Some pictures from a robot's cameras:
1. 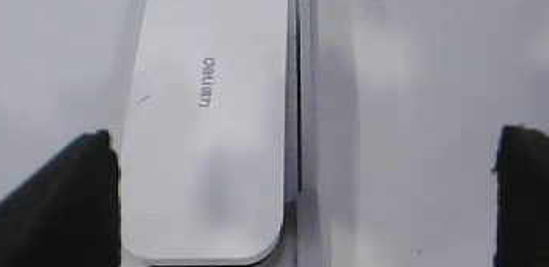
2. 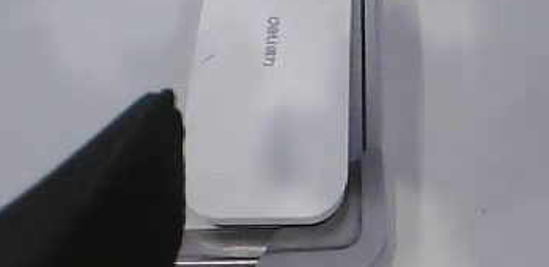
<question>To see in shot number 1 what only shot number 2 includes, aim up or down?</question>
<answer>down</answer>
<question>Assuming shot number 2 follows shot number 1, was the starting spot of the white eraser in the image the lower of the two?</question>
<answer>yes</answer>
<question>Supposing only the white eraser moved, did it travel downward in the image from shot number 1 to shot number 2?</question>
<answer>no</answer>
